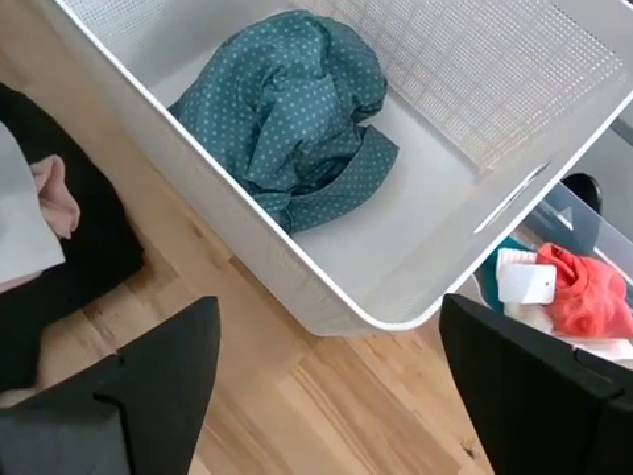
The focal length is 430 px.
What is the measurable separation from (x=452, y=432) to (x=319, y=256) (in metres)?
0.206

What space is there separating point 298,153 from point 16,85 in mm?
338

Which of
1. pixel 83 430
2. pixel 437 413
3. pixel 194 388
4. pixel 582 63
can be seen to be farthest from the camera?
pixel 437 413

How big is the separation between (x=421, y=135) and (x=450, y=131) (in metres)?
0.034

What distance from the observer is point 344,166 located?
42.0 centimetres

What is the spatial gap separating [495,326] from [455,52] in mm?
397

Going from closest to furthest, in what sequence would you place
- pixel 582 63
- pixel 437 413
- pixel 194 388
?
pixel 194 388
pixel 582 63
pixel 437 413

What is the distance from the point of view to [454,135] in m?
0.479

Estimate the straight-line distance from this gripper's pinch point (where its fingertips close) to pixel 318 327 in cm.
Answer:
24.0

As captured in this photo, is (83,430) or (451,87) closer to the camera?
(83,430)

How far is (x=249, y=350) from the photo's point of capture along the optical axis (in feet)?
1.308

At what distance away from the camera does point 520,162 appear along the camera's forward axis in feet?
1.260

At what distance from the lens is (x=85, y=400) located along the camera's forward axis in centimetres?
5.6

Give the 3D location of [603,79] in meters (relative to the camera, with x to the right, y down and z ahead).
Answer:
(0.221, -0.122, 0.337)

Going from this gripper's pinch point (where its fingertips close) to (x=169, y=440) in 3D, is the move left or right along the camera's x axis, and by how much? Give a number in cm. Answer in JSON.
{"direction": "left", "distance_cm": 3.1}

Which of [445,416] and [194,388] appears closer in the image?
[194,388]

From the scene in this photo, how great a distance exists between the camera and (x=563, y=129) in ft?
1.128

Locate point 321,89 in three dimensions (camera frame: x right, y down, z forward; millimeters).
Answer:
(4, -123, 355)

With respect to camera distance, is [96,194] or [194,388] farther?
[96,194]

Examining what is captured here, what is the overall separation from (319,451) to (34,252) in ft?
0.969

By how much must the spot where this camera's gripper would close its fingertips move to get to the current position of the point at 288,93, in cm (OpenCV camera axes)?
(-2.8, -13.4, 23.1)

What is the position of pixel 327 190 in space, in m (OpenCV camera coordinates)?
(0.010, -0.043, 0.398)

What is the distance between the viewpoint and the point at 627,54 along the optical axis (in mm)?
316

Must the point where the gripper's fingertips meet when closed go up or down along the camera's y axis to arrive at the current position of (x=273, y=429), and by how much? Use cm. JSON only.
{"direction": "down", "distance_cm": 15.3}

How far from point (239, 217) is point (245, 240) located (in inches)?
1.71

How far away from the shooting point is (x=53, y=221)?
341mm

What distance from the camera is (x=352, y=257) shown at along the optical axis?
0.439 m
